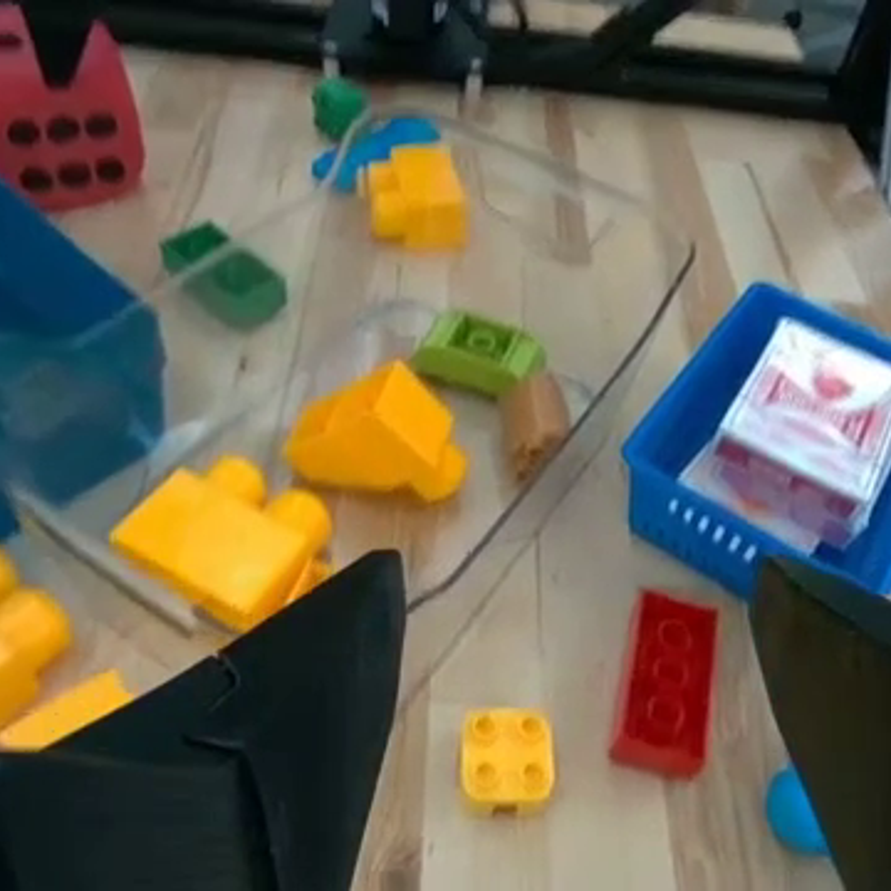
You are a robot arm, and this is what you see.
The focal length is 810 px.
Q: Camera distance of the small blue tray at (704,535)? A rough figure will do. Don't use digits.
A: thirty-four centimetres
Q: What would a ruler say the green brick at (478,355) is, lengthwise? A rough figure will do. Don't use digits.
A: six centimetres
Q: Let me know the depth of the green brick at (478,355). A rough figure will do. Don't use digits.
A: thirty-nine centimetres
